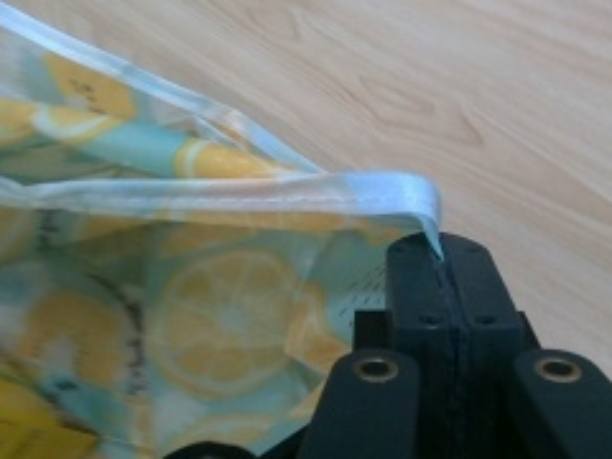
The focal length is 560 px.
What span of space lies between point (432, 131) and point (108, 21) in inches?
6.47

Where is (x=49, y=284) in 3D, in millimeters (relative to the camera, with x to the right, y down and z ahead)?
(-89, 20, 209)

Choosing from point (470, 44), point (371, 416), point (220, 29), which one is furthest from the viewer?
point (220, 29)

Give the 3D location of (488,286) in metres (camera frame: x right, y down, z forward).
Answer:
(0.030, 0.009, 0.088)

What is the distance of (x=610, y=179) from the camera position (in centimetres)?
19.7

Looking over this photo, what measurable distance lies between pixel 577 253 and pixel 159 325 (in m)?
0.147

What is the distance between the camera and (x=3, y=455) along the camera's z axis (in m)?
0.149

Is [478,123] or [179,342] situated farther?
[478,123]

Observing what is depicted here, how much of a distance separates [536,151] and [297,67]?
10.9 centimetres

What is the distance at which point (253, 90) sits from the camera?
24.4 centimetres

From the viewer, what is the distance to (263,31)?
260 mm

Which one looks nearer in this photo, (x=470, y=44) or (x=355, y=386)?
(x=355, y=386)

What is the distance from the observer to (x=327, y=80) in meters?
0.240

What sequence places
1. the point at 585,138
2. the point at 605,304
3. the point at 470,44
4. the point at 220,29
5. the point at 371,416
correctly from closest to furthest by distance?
1. the point at 371,416
2. the point at 605,304
3. the point at 585,138
4. the point at 470,44
5. the point at 220,29

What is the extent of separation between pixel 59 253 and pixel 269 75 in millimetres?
110

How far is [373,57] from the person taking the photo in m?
0.243

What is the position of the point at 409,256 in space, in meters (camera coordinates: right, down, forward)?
(0.020, 0.005, 0.107)

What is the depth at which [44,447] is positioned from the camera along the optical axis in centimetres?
16.1

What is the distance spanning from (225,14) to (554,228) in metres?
0.179

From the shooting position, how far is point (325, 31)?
0.834 ft

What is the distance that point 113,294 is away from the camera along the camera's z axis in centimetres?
20.2

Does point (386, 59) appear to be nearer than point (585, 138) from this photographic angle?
No
